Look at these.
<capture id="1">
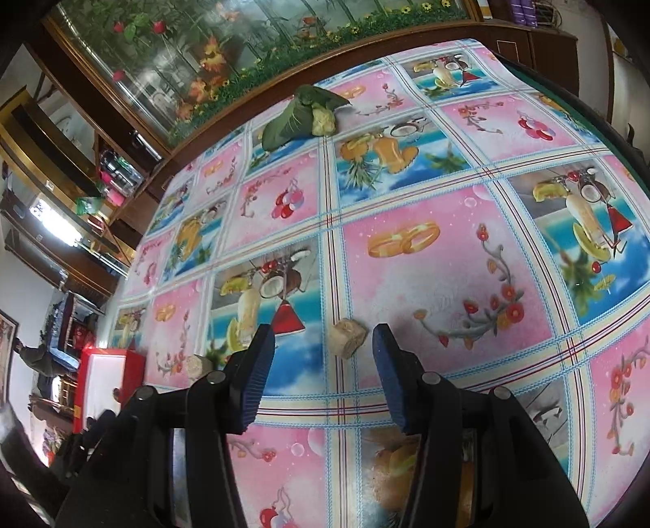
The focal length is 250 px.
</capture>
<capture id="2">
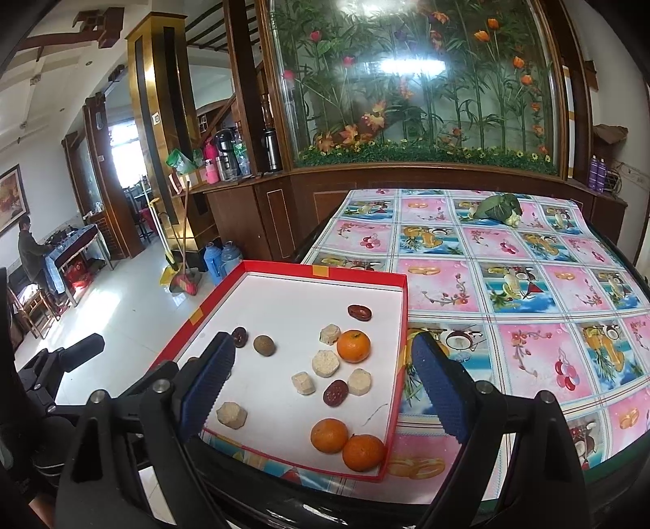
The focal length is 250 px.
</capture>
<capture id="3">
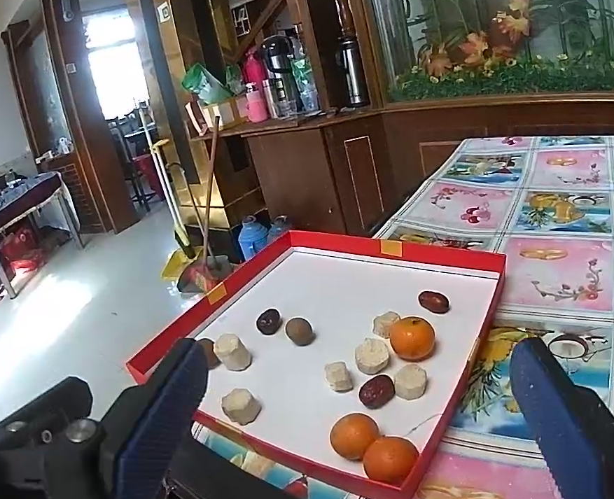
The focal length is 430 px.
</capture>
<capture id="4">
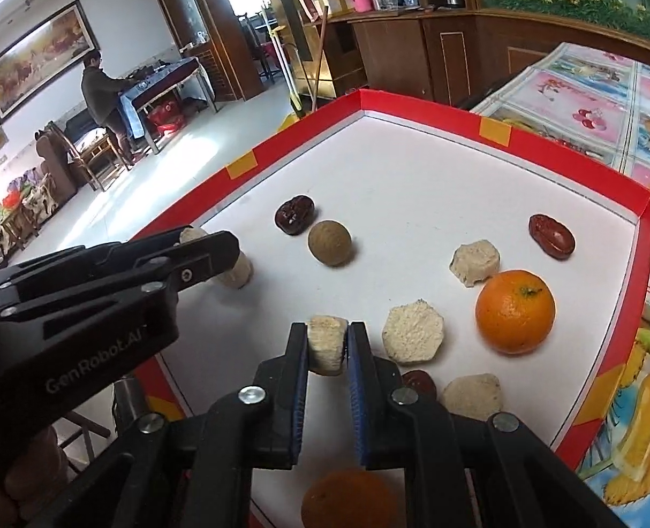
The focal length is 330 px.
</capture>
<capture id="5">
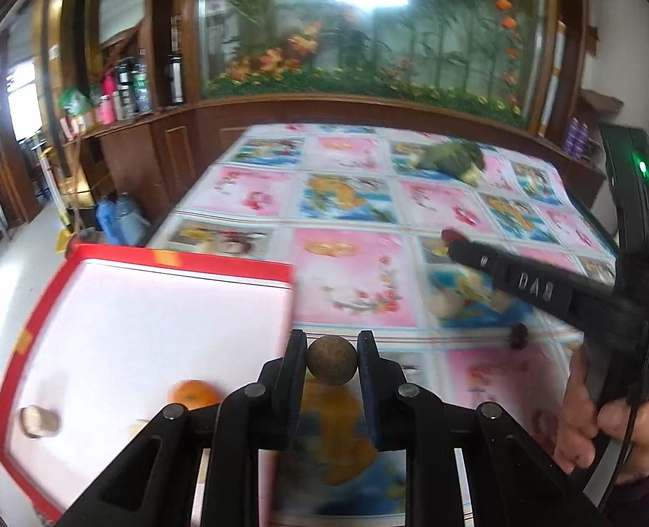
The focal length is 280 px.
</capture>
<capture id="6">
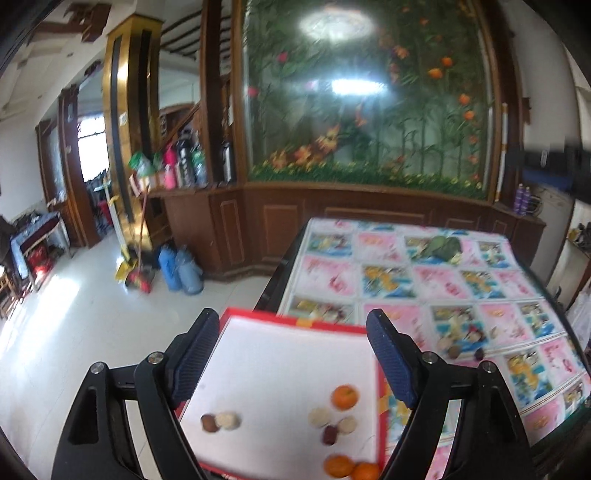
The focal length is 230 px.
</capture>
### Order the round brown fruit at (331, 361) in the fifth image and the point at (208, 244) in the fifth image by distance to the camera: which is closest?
The round brown fruit at (331, 361) in the fifth image

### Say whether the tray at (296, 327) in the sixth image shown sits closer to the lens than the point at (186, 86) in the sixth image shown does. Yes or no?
Yes

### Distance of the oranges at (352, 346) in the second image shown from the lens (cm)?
23.8 cm

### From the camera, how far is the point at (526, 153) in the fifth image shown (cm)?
108.7 cm

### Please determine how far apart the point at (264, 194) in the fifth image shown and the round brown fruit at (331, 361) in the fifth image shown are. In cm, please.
30.7 cm

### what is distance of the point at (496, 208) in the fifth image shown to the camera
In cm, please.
38.0 cm

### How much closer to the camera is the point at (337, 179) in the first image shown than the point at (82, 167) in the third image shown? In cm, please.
318.5 cm

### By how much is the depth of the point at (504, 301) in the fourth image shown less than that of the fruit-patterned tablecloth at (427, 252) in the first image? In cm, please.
4.6 cm

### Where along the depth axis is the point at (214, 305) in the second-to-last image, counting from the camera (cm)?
22.1 cm

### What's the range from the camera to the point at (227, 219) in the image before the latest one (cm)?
32.3 cm

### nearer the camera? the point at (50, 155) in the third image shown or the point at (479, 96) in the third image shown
The point at (479, 96) in the third image shown

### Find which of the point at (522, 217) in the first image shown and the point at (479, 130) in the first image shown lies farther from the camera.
The point at (479, 130) in the first image shown

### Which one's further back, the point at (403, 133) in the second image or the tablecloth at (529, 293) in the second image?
The point at (403, 133) in the second image

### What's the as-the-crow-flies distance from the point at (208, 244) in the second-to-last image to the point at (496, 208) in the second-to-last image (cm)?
42.4 cm

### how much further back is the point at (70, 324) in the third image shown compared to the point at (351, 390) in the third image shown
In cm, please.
193.7 cm

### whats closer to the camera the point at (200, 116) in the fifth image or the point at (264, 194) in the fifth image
The point at (264, 194) in the fifth image

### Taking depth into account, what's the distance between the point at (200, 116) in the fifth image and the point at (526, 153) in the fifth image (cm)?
169.7 cm

